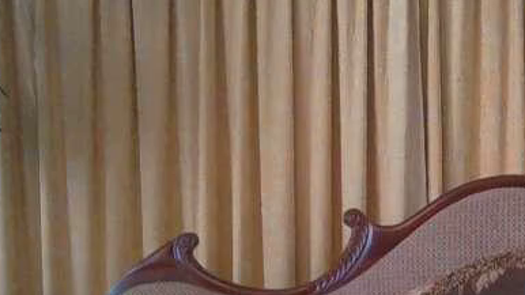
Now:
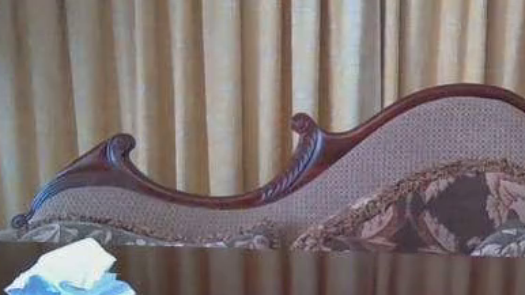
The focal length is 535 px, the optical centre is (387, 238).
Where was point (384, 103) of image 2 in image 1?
[430, 195]
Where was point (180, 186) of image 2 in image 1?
[236, 280]
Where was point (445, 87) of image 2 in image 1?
[489, 179]
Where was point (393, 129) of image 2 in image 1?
[441, 221]
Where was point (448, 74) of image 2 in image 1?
[490, 165]
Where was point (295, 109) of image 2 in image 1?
[346, 204]
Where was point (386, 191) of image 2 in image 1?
[438, 283]
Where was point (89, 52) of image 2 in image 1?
[156, 156]
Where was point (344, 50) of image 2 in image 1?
[390, 146]
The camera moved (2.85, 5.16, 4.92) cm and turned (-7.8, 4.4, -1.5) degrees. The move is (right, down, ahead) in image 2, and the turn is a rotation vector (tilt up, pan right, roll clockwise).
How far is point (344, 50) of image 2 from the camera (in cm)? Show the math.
Same point in image 1: (390, 146)
Lens distortion: small
Corrected for the turn = (390, 146) rotated by (7.8, -4.4, 1.5) degrees = (352, 68)
Disparity in y = 68 - 50 = 18 px
Pixels from centre = 68 - 238 = -170 px
Depth = (focal length * move down - pixels from centre * move ahead) / disparity = (535 * 5.16 - (-170) * 4.92) / 18 = (2760.6 - (-836.4)) / 18 = 3597 / 18 = 199.8 cm
